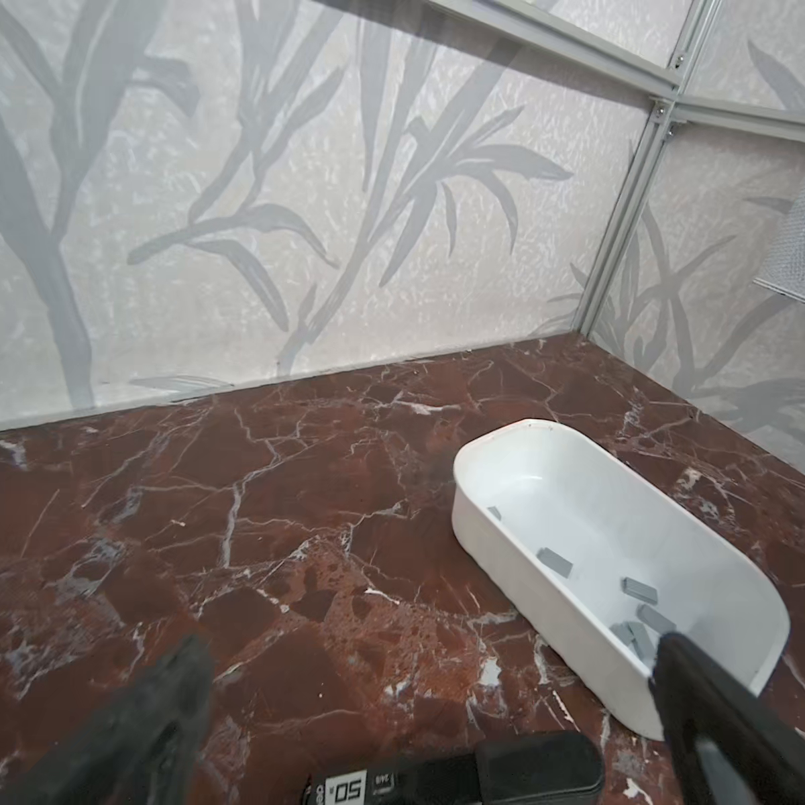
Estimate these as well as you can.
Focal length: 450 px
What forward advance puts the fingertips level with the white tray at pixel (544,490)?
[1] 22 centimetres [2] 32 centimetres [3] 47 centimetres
2
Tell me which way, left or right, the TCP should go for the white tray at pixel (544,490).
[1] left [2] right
2
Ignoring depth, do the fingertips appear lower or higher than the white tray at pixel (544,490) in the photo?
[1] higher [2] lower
2
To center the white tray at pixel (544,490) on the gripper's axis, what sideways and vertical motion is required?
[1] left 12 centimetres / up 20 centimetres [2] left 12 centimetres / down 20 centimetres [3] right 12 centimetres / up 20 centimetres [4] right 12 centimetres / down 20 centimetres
4
